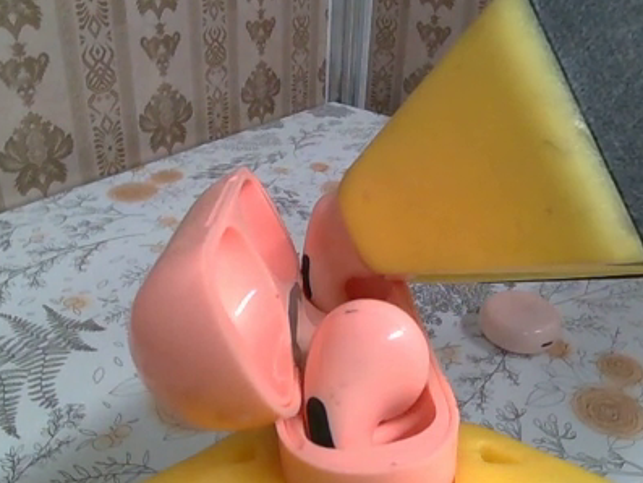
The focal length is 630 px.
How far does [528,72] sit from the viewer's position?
0.069 meters

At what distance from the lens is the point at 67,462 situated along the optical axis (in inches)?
11.63

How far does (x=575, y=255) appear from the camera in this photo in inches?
2.74

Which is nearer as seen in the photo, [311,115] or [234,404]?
[234,404]

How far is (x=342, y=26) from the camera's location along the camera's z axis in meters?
0.809

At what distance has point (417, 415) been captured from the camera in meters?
0.074

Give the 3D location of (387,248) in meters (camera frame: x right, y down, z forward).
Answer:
(0.009, 0.001, 0.089)

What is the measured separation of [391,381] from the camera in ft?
0.235

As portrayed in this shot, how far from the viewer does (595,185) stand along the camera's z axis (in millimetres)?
67

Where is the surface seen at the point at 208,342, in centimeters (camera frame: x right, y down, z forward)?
(-1.1, 1.0, 6.1)

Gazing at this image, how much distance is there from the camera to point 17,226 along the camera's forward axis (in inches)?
19.23

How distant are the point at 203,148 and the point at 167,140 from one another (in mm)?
46

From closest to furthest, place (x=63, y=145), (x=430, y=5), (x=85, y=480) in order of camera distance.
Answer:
1. (x=85, y=480)
2. (x=63, y=145)
3. (x=430, y=5)

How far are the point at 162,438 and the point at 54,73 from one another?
1.202 ft

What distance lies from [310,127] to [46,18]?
0.294 meters

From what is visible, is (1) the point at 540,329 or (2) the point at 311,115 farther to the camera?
(2) the point at 311,115

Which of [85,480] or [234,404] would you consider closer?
[234,404]

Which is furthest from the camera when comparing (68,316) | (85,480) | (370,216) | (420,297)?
(420,297)

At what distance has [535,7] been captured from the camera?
6.8 centimetres

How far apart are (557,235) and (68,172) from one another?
1.904 ft

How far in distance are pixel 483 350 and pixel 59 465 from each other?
0.234m

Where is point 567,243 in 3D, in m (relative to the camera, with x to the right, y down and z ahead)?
(0.028, 0.000, 0.070)

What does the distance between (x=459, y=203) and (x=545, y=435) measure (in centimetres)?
27.7
